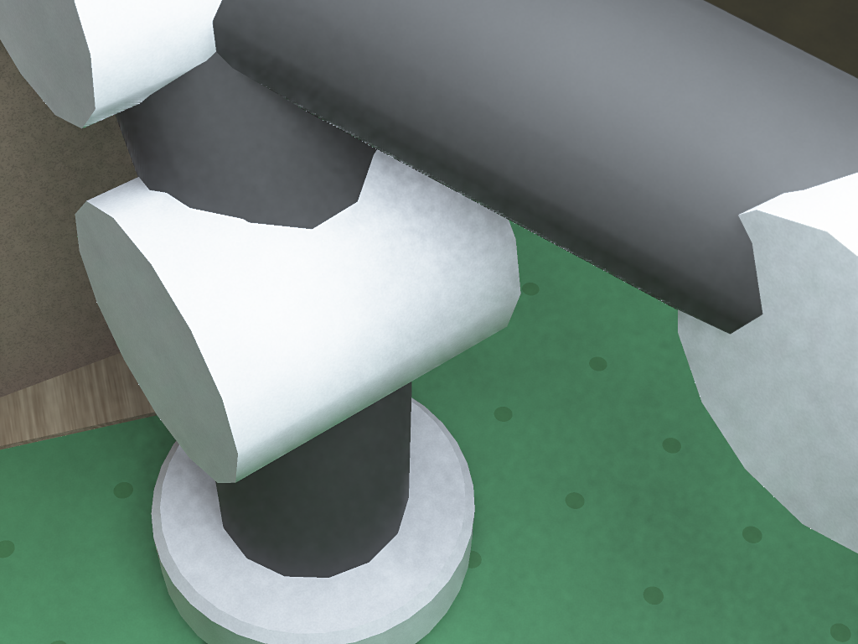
Q: Can you see whether point (532, 220) or point (85, 324) is farther from the camera?
A: point (85, 324)
Q: Checking: how far is point (76, 316) from my camera right now, in m? No need to be exact.
A: about 0.63 meters
Q: Compute the depth of point (401, 353) in camera coordinates. Measure in m. No need to be exact.
A: about 0.45 meters
Q: How much distance separates the camera from point (802, 396), in m? No need to be exact.
A: about 0.37 meters
Q: Where along the depth axis is point (335, 153), counting from the camera, in m? No need to be exact.
A: about 0.42 meters
Q: From the camera, how far is point (463, 518), in m? No need to be exact.
A: about 0.57 meters
